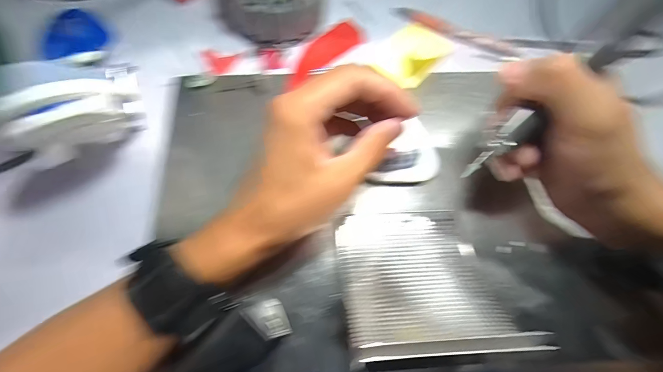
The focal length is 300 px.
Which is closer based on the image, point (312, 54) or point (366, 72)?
point (366, 72)

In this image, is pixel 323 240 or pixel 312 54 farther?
pixel 312 54

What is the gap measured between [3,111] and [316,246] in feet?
0.672

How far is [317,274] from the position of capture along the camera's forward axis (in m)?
0.233

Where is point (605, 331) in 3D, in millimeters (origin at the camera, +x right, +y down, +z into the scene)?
(205, 109, 222)

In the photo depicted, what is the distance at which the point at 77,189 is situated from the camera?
0.250 m

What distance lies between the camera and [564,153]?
0.576ft

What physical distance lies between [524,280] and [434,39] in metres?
0.246

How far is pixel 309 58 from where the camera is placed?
0.999ft

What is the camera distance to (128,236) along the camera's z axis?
24.4 centimetres

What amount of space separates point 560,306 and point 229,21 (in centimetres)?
40.1

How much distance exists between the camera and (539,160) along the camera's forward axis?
19.3 centimetres

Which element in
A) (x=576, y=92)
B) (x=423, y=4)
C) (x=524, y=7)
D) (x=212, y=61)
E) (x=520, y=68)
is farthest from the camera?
(x=423, y=4)

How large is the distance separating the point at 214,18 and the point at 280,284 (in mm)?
283

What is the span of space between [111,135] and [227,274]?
0.189 m

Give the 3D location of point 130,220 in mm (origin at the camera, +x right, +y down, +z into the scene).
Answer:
(-167, 28, 247)

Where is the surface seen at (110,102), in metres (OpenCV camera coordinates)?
(-0.143, -0.054, 0.192)

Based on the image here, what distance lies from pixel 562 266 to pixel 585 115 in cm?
14.4

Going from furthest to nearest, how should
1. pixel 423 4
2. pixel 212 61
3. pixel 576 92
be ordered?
pixel 423 4, pixel 212 61, pixel 576 92

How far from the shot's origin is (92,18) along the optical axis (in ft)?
0.917

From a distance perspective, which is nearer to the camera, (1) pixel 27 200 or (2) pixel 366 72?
(2) pixel 366 72

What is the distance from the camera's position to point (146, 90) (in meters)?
0.269

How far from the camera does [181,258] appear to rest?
0.170m
